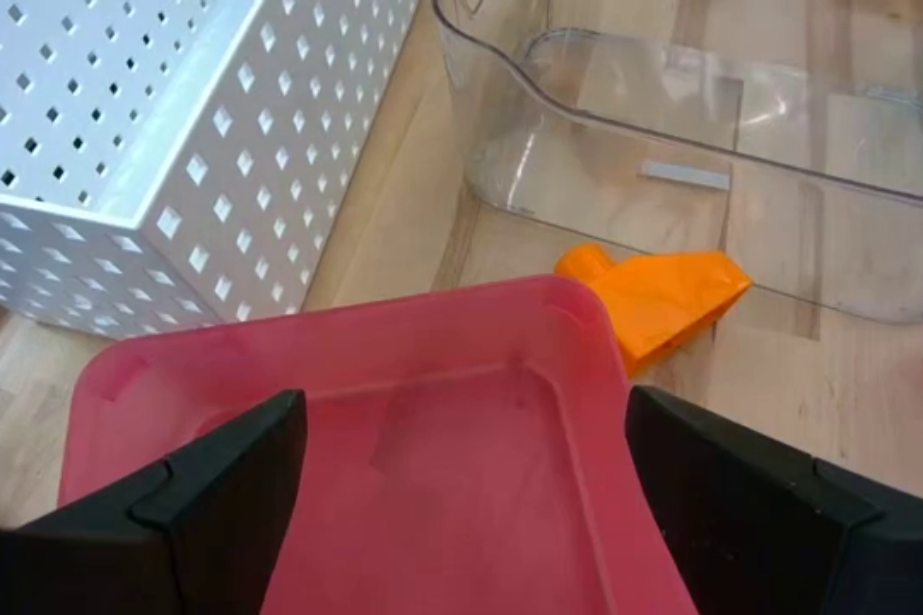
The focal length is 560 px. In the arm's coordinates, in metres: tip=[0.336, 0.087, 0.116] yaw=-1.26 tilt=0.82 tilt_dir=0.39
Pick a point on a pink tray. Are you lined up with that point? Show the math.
Pink tray: pixel (470, 513)
Spot straight below the gripper: (473, 502)
Gap right in the picture ≈ 0.000 m
Gap up in the picture ≈ -0.004 m
Picture right, in the arm's axes = (cos(yaw), sin(yaw)) = (cos(-1.26), sin(-1.26)) = (0.306, -0.952)
Picture up, in the arm's axes = (-sin(yaw), cos(yaw)) = (0.952, 0.306)
Move = gap right · picture right + gap up · picture up = 0.000 · (0.306, -0.952) + (-0.004) · (0.952, 0.306) = (-0.004, -0.001) m
Target = tip + move = (0.336, 0.087) + (-0.004, -0.001) = (0.332, 0.086) m
Distance to move = √((-0.004)² + (-0.001)²) = 0.004 m
Lined up (within 0.02 m)? 0.004 < 0.02, so yes
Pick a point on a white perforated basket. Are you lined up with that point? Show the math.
White perforated basket: pixel (117, 139)
Spot straight below the gripper: (473, 502)
Gap right in the picture ≈ -0.194 m
Gap up in the picture ≈ 0.197 m
Picture right, in the arm's axes = (cos(yaw), sin(yaw)) = (cos(-1.26), sin(-1.26)) = (0.306, -0.952)
Picture up, in the arm's axes = (-sin(yaw), cos(yaw)) = (0.952, 0.306)
Move = gap right · picture right + gap up · picture up = -0.194 · (0.306, -0.952) + 0.197 · (0.952, 0.306) = (0.128, 0.245) m
Target = tip + move = (0.336, 0.087) + (0.128, 0.245) = (0.464, 0.332) m
Distance to move = √(0.128² + 0.245²) = 0.276 m
Lined up (within 0.02 m)? 0.276 ≥ 0.02, so no
